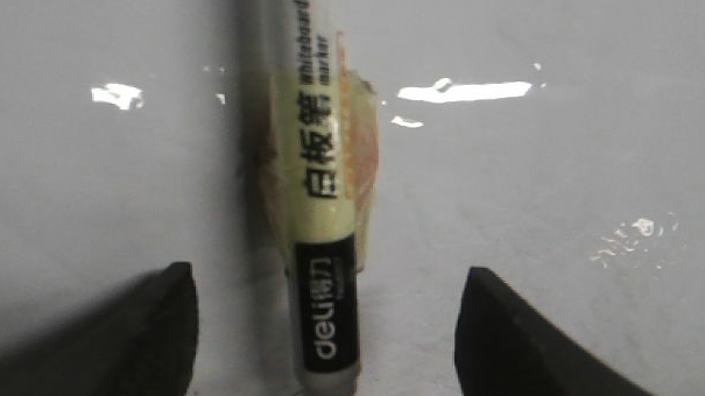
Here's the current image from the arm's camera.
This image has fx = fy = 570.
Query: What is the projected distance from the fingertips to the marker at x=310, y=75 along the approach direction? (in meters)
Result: ~0.010m
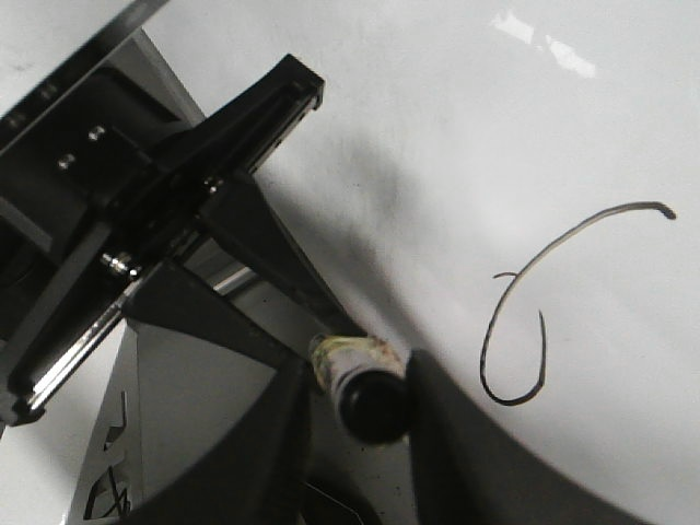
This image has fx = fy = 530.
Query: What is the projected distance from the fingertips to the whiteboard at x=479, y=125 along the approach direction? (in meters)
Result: ~0.163m
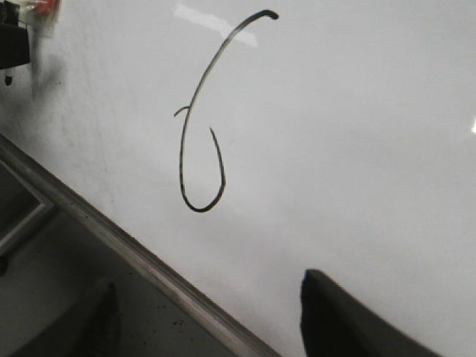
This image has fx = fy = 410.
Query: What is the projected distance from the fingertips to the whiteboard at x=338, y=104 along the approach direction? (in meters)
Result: ~0.090m
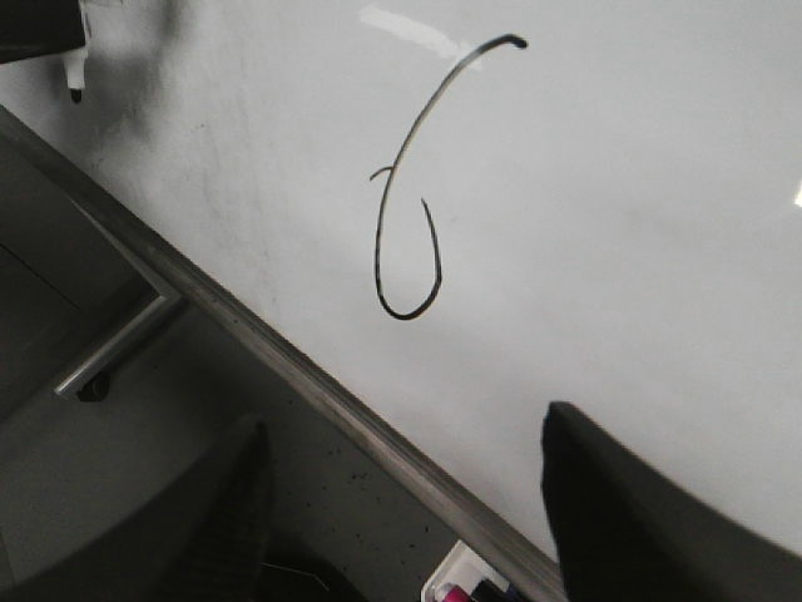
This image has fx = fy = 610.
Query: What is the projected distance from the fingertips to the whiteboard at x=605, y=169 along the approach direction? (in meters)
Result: ~0.095m
